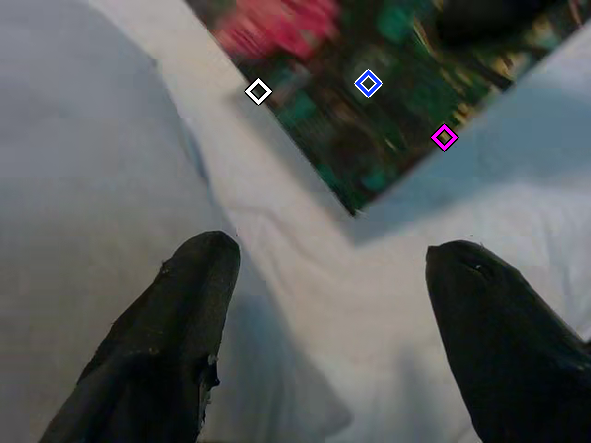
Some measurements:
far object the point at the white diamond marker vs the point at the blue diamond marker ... point at the white diamond marker
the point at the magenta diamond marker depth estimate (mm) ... 176
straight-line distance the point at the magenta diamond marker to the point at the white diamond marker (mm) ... 116
